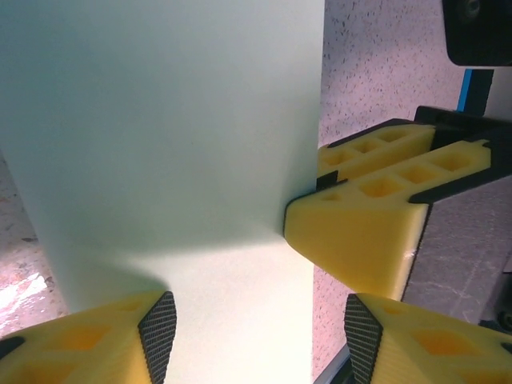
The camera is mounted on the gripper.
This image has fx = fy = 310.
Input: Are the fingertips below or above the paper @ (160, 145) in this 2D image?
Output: below
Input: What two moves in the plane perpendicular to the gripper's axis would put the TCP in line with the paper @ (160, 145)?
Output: left 3 cm, then up 5 cm
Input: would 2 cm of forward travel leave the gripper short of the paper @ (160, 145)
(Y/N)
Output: N
